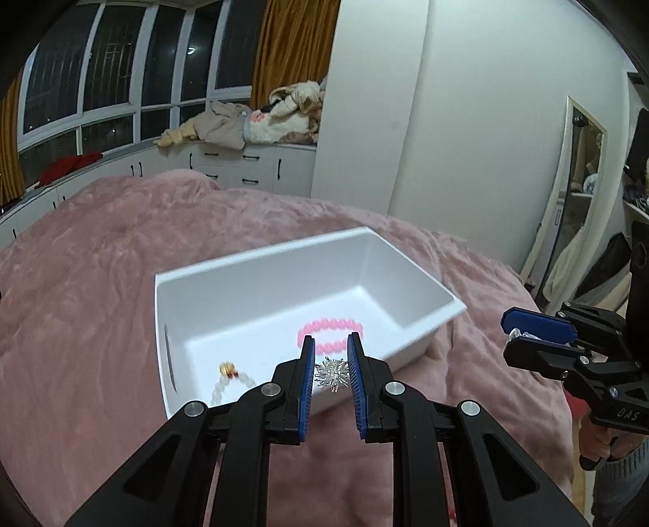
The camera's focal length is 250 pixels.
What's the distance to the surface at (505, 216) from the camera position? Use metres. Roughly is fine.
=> Depth: 1.02 m.
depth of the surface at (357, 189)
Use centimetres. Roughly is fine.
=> Roughly 110 cm.
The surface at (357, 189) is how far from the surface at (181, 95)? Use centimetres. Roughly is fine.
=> Close to 243 cm.
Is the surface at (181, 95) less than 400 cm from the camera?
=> yes
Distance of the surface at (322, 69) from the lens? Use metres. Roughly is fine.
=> 1.37 m.
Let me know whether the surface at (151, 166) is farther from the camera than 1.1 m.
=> yes
